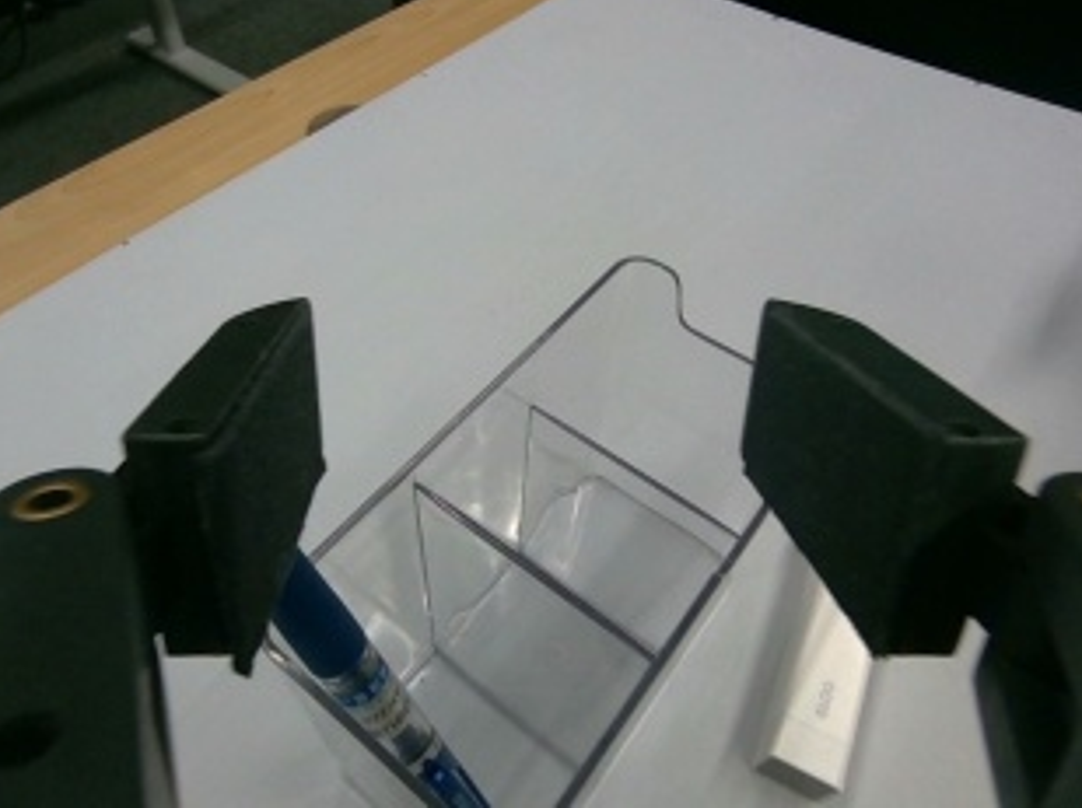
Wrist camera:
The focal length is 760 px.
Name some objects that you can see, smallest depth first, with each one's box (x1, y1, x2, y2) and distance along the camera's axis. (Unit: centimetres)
blue pen: [273, 553, 487, 808]; 12.5 cm
clear plastic organizer: [270, 259, 763, 805]; 27.2 cm

